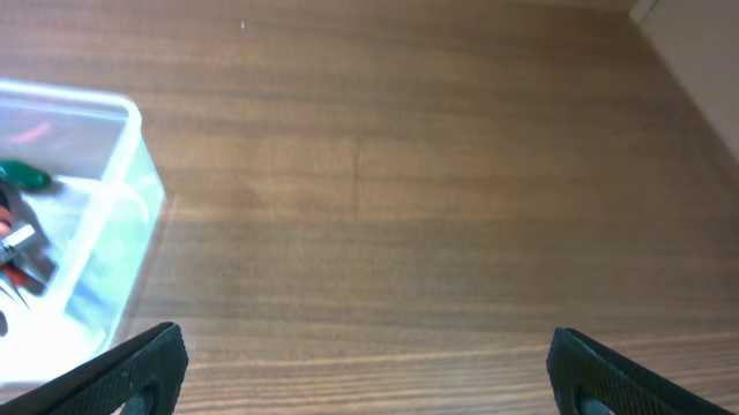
<question>What is the depth value of the point at (505,58)?
1: 0.299 m 2: 0.874 m 3: 0.511 m</question>
<answer>3</answer>
<question>I want the one farther from the camera, the point at (655,253) or the point at (437,88).
1: the point at (655,253) 2: the point at (437,88)</question>
<answer>2</answer>
<question>How far is the point at (661,58) from me, looking through this camera?
1: 1.172 m 2: 0.568 m 3: 2.419 m 4: 0.275 m</question>
<answer>2</answer>
